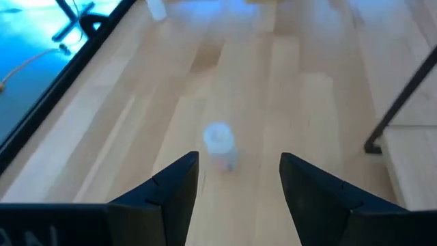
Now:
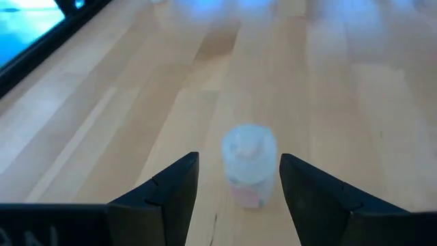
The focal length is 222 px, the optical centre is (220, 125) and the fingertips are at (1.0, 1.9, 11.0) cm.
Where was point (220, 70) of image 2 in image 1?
[208, 80]
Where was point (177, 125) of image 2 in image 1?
[178, 125]
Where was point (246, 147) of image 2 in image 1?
[219, 133]
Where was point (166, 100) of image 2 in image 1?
[170, 106]
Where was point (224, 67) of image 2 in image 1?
[212, 77]
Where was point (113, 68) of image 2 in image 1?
[130, 81]
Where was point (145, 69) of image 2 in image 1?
[154, 81]
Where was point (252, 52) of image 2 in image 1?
[232, 65]
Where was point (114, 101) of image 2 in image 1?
[134, 107]
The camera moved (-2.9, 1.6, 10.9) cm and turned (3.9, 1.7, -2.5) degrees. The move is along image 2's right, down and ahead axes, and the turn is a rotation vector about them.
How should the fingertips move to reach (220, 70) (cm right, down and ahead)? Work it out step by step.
Match in image 1: (208, 80)
Lens distortion: small
With the camera's turn undone = (208, 80) rotated by (-3.9, -1.7, 2.5) degrees = (203, 95)
Parallax in y = 95 - 70 = 25 px
Pixels from centre = 95 - 125 = -30 px
Depth = (focal length × move down - pixels from centre × move ahead) / parallax = (222 × 1.6 - (-30) × 10.9) / 25 = (355.2 - (-327)) / 25 = 682.2 / 25 = 27.3 cm
Right of the camera = (x - centre x) × depth / focal length = (220 - 220) × 27.3 / 222 = 0.0 cm
Down from the camera = (y - centre y) × depth / focal length = (70 - 125) × 27.3 / 222 = -6.8 cm
From the fingertips = (right, down, depth) - fingertips = (0.0, -6.8, 27.3) - (1.0, 1.9, 11.0) = (-1.0, -8.7, 16.3) cm
Between the fingers? no
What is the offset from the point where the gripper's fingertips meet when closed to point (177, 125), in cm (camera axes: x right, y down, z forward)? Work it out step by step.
Match in image 1: (178, 125)
Lens distortion: small, but the point shifts too little to triangulate reliably
Depth ≈ 22.3 cm
Right of the camera = (x - centre x) × depth / focal length = (177 - 220) × 22.3 / 222 = -4.3 cm
Down from the camera = (y - centre y) × depth / focal length = (125 - 125) × 22.3 / 222 = 0.0 cm
From the fingertips = (right, down, depth) - fingertips = (-4.3, 0.0, 22.3) - (1.0, 1.9, 11.0) = (-5.3, -1.9, 11.3) cm
Between the fingers? no
